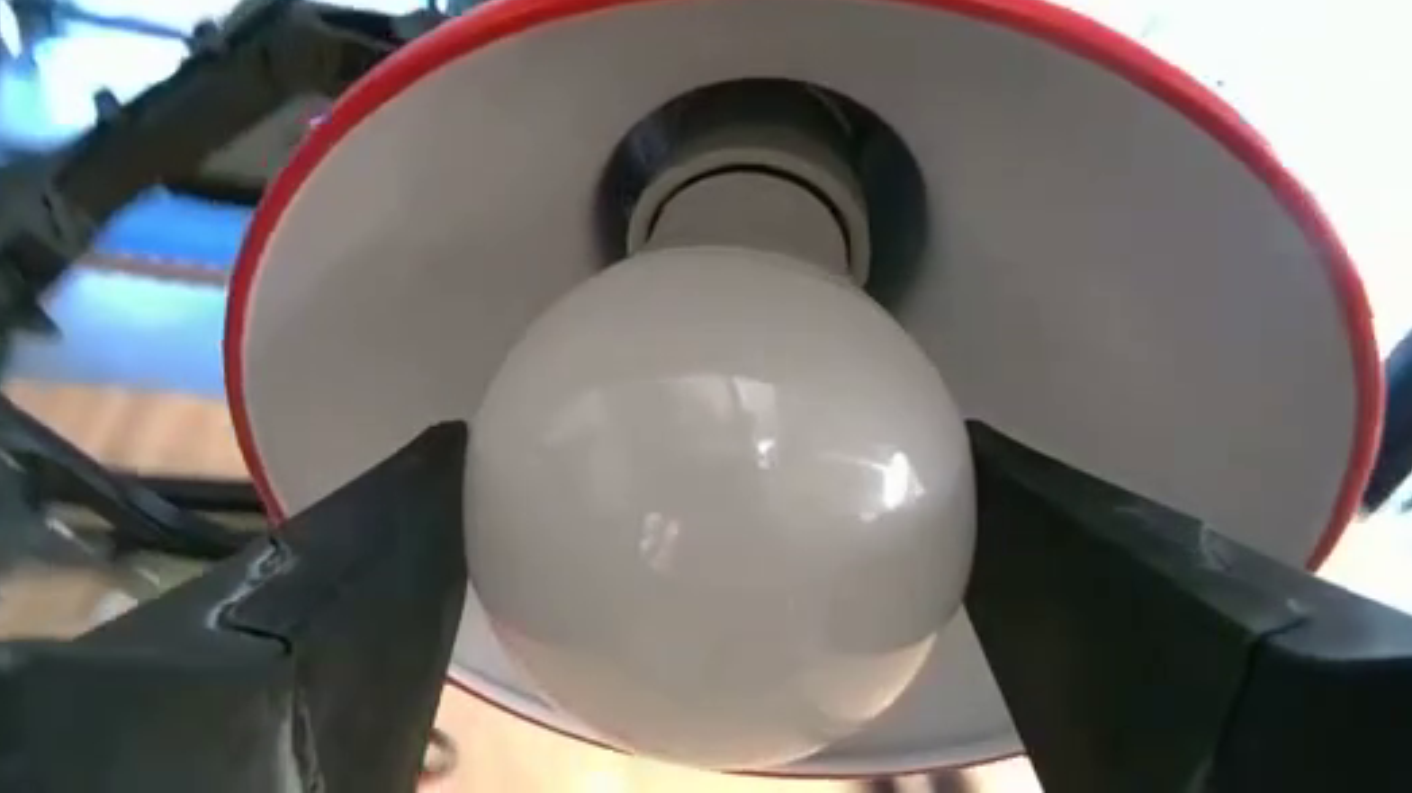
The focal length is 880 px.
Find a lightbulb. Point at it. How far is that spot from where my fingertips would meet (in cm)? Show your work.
Where the fingertips would meet: pixel (715, 459), depth: about 10.9 cm
Lightbulb: pixel (716, 508), depth: about 8.2 cm
Ahead = object depth - fingertip depth = 8.2 - 10.9 = -2.7 cm
Right of the fingertips: about -0.3 cm
Down from the fingertips: about 0.0 cm
Total distance = sqrt(ahead^2 + right^2 + down^2) = sqrt((-2.7)^2 + (-0.3)^2 + 0.0^2) = 2.7 cm
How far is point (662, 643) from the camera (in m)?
0.084
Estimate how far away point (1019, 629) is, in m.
0.085
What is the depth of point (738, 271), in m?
0.094
